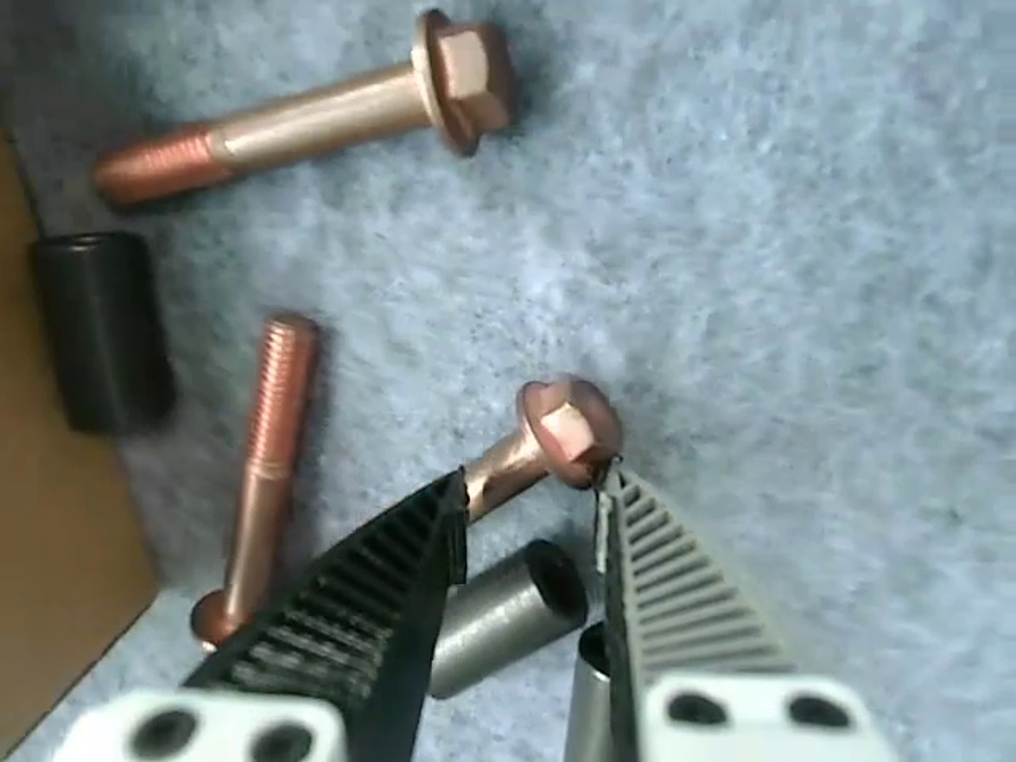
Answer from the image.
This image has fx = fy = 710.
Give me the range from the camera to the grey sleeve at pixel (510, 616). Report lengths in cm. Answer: 13.4 cm
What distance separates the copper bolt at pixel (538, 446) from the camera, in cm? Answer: 12.1 cm
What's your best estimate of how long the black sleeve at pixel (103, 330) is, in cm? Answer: 3.7 cm
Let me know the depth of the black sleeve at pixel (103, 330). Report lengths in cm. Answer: 12.7 cm
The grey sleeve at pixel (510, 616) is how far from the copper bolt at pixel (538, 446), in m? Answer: 0.036 m
